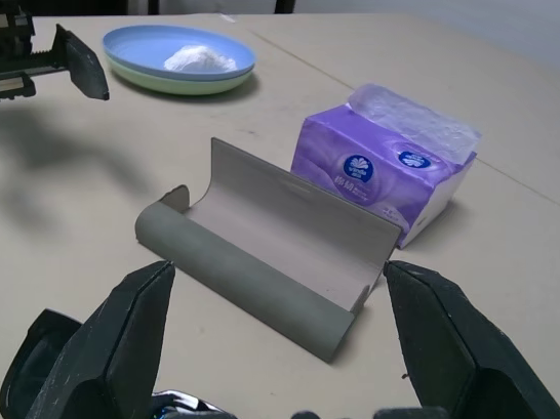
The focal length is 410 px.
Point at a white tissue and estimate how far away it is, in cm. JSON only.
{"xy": [438, 133], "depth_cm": 31.2}
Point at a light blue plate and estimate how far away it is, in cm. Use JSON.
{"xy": [142, 47], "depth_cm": 55.2}
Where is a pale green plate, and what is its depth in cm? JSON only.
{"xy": [157, 83], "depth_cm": 45.3}
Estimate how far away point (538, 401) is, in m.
0.070
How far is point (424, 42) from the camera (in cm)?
90.7
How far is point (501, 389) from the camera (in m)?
0.076
